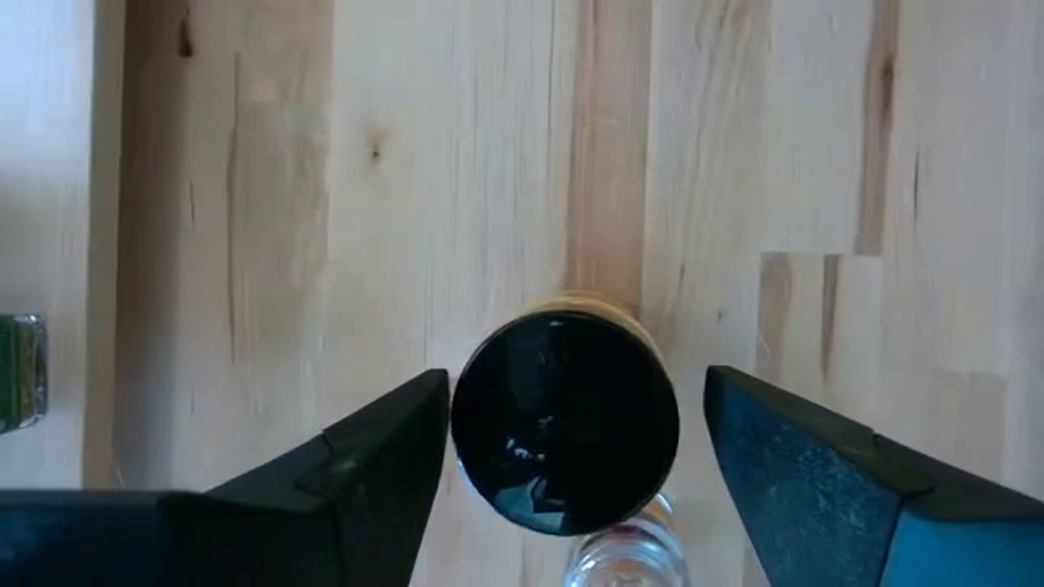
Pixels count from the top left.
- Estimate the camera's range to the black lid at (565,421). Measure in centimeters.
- It's about 11.2 cm away.
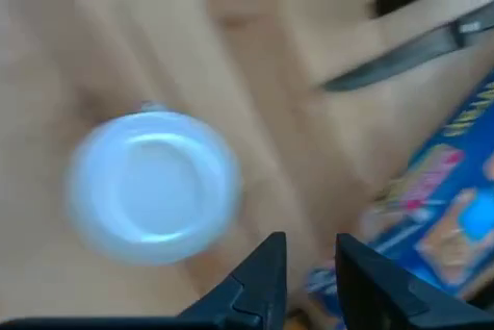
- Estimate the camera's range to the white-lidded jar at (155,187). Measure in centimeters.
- It's about 19.7 cm away.
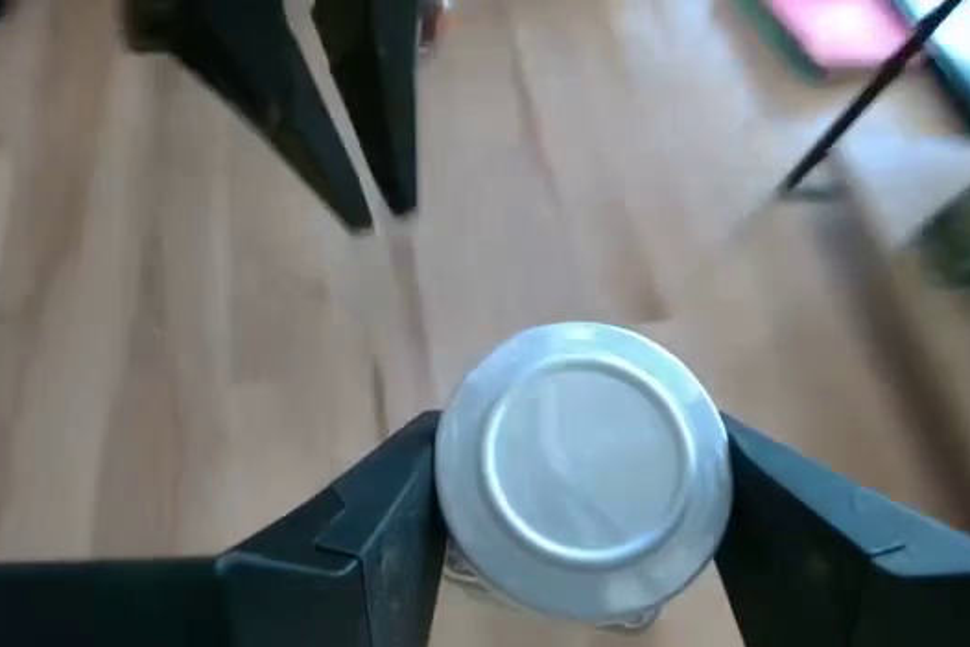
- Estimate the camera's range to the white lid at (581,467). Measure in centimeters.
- It's about 8.2 cm away.
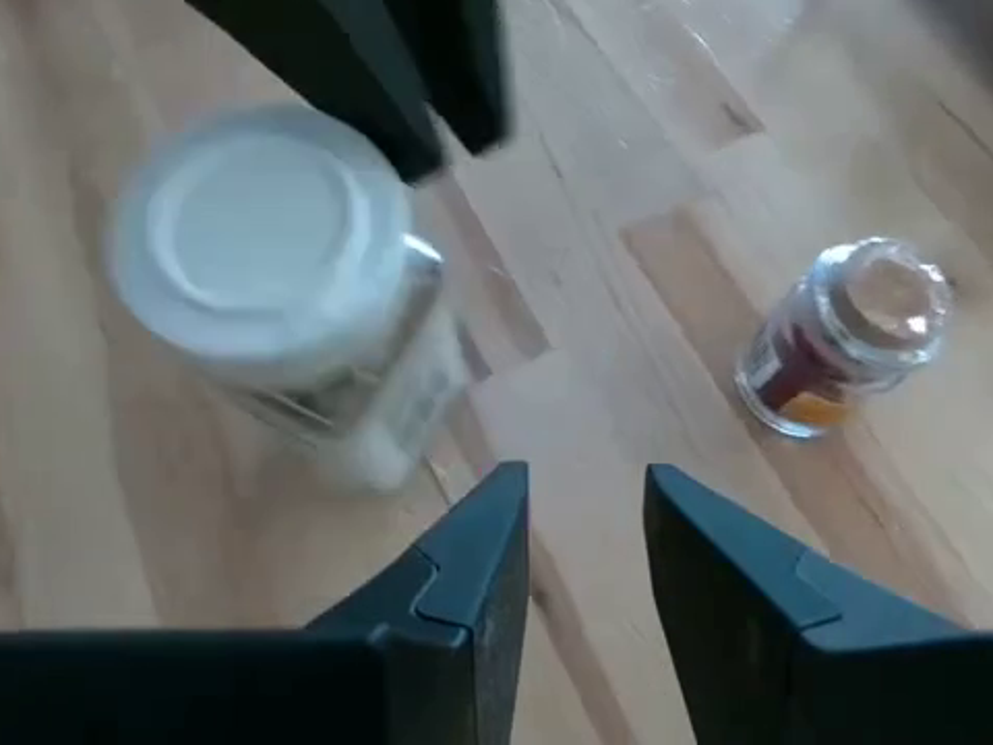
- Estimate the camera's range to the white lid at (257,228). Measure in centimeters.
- It's about 9.8 cm away.
